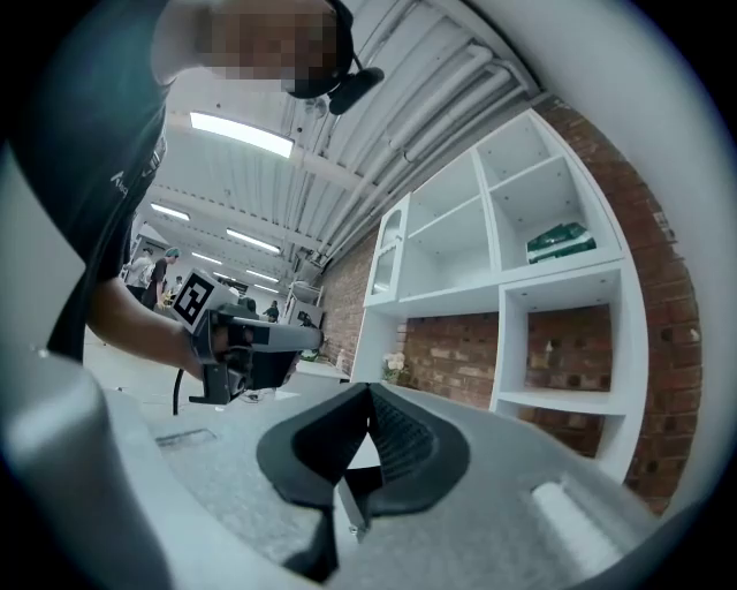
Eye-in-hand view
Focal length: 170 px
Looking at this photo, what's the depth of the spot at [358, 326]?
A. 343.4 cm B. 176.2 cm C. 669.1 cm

B. 176.2 cm

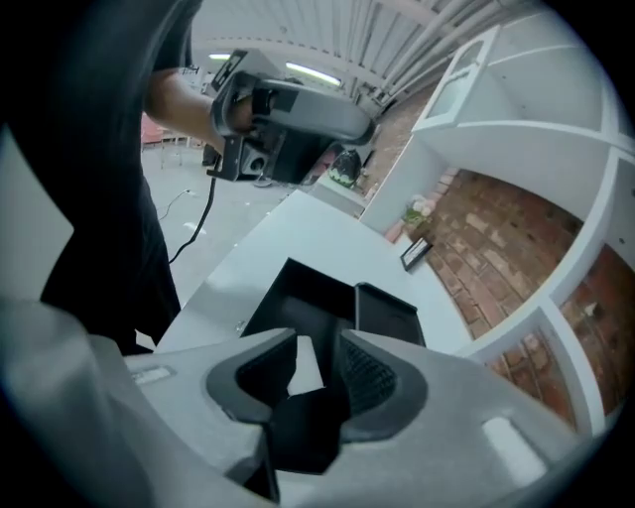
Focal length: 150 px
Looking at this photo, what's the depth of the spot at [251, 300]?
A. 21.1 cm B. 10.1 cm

A. 21.1 cm

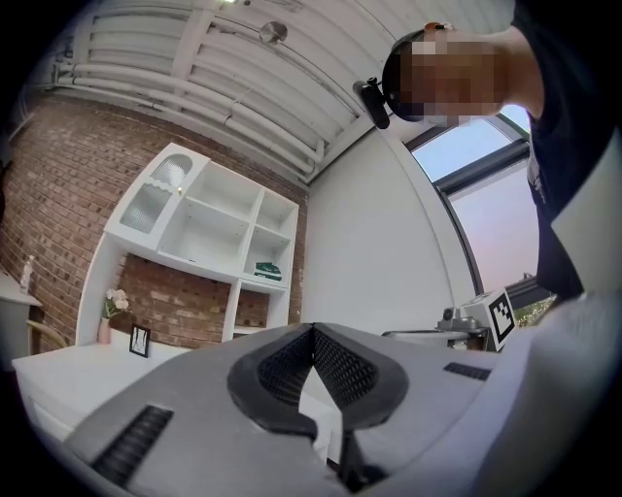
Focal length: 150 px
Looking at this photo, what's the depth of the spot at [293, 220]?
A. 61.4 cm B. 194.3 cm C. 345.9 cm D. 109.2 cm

D. 109.2 cm

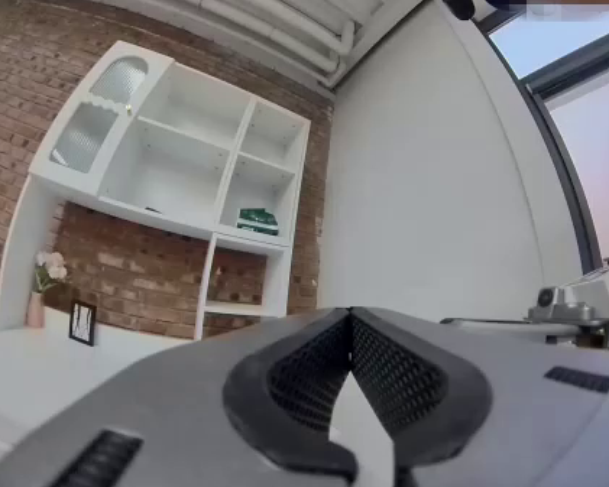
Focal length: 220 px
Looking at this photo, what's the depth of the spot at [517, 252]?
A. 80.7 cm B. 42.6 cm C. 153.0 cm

B. 42.6 cm

